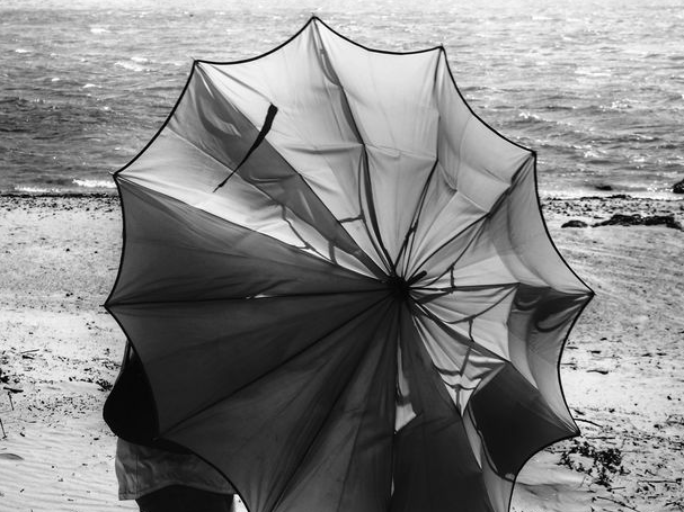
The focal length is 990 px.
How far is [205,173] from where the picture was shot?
2.83 metres

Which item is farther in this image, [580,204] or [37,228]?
[580,204]

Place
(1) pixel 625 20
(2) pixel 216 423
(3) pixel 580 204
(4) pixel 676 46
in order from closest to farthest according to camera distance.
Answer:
(2) pixel 216 423
(3) pixel 580 204
(4) pixel 676 46
(1) pixel 625 20

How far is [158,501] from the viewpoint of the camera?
302 centimetres

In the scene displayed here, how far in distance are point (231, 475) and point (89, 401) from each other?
170 inches

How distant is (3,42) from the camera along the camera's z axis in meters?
45.8

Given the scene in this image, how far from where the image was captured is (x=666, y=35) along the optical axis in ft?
179

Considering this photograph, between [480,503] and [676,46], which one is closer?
[480,503]

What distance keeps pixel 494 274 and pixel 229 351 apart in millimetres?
797

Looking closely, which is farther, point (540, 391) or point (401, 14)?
point (401, 14)

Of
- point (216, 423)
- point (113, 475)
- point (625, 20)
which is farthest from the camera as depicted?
point (625, 20)

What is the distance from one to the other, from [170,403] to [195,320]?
0.79 feet

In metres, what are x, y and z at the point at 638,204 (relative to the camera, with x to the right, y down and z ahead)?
(4.72, -0.82, 16.33)

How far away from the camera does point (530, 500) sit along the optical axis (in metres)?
5.75

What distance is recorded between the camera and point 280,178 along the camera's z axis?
282cm

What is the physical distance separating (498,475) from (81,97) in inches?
1078

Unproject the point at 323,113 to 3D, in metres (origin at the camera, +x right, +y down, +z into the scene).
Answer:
(-0.05, -0.42, 2.89)

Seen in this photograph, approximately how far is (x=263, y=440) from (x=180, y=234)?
623 mm

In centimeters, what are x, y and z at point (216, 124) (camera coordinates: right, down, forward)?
(-36, -38, 287)

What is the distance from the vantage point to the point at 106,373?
7445 millimetres

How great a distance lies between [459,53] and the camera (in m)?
44.3

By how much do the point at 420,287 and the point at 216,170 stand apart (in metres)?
0.67

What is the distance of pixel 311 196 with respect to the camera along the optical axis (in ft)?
9.16
